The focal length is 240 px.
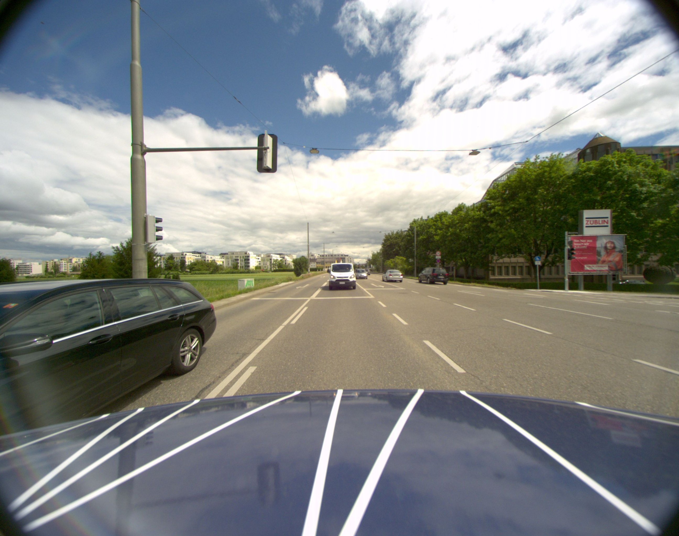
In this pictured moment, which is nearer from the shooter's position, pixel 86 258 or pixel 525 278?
pixel 86 258

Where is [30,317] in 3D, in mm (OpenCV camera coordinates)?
(-2685, 407, 2064)

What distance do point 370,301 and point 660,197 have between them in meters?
25.0

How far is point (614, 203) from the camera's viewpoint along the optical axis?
21.0m

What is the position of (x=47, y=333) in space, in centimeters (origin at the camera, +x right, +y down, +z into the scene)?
(-285, 61, 232)

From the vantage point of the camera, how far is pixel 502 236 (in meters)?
26.2

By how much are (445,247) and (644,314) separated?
95.0ft

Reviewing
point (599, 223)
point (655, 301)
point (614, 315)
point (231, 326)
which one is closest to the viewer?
point (231, 326)

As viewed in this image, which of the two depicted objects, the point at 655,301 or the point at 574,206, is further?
the point at 574,206

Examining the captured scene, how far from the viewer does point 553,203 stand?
27.0m

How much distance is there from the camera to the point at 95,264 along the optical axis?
19.9 meters

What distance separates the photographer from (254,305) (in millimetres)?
11108

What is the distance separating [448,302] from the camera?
1110 cm

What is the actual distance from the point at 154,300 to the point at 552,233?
103 ft

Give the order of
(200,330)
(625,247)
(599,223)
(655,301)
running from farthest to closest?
1. (625,247)
2. (599,223)
3. (655,301)
4. (200,330)

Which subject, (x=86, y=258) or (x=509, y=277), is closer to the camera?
(x=86, y=258)

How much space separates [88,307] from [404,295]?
13394 mm

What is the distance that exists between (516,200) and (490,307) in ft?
90.9

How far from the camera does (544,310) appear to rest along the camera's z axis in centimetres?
922

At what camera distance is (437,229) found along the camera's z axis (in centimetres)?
4142

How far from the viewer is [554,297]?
14167 mm

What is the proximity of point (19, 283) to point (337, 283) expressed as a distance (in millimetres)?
29688

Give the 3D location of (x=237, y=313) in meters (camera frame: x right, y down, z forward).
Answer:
(-4.00, 1.66, 9.20)
